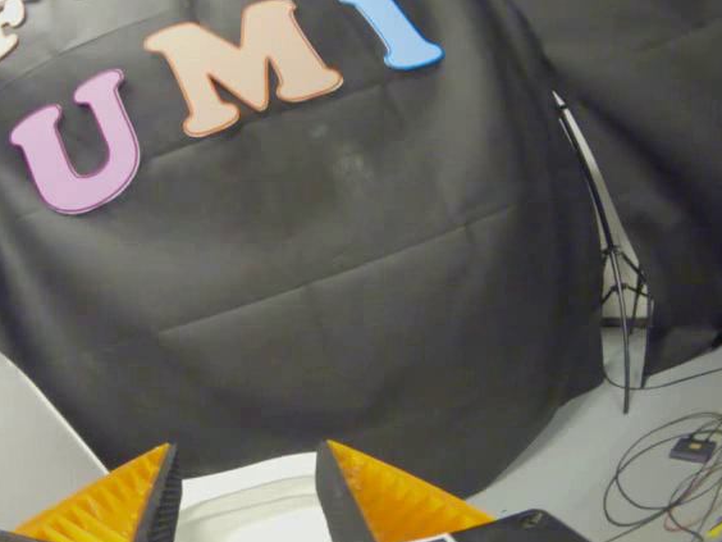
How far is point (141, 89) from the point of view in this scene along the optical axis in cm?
66.1

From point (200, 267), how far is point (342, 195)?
28.5 centimetres

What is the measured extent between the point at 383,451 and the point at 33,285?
77.0 centimetres

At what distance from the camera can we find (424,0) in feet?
2.47

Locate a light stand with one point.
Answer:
(625,326)

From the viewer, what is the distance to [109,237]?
2.103 ft

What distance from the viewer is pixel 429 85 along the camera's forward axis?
0.75m

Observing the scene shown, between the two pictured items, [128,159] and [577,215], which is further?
[577,215]

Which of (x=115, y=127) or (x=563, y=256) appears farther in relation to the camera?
(x=563, y=256)

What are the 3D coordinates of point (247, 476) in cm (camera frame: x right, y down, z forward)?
(-17.5, 41.8, 62.5)

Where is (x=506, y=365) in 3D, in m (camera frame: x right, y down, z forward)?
(0.292, 0.206, 0.750)

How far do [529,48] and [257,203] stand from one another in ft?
2.47

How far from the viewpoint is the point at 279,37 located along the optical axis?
70.7cm

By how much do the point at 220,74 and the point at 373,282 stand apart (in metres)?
0.54

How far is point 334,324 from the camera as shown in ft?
2.29

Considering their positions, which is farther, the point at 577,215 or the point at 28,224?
the point at 577,215

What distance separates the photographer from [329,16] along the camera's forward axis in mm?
727

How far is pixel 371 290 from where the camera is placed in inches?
27.93

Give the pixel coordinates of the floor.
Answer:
(574, 464)

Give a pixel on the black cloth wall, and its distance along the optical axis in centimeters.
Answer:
[252, 294], 67.8 centimeters
